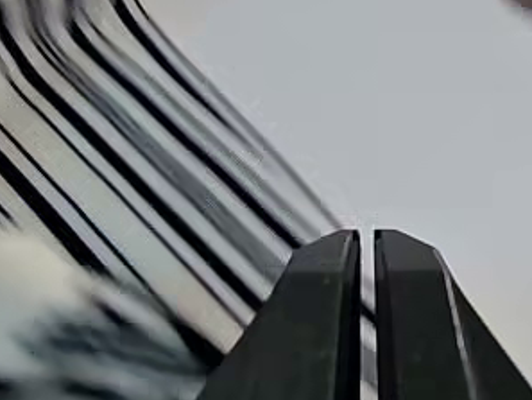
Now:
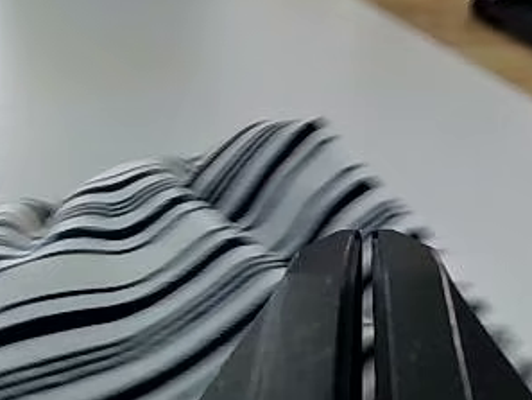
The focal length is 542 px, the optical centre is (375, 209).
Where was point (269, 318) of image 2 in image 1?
on the gripper
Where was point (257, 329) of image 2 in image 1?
on the gripper
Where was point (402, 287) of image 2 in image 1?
on the gripper
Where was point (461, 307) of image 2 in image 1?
on the gripper
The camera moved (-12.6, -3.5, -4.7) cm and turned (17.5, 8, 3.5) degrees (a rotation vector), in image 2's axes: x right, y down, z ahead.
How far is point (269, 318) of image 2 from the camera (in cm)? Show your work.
Same point in image 1: it moves with the camera, so can't triangulate
Estimated depth ≈ 7.2 cm
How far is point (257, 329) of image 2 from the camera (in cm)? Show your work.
Same point in image 1: it moves with the camera, so can't triangulate
Estimated depth ≈ 7.1 cm
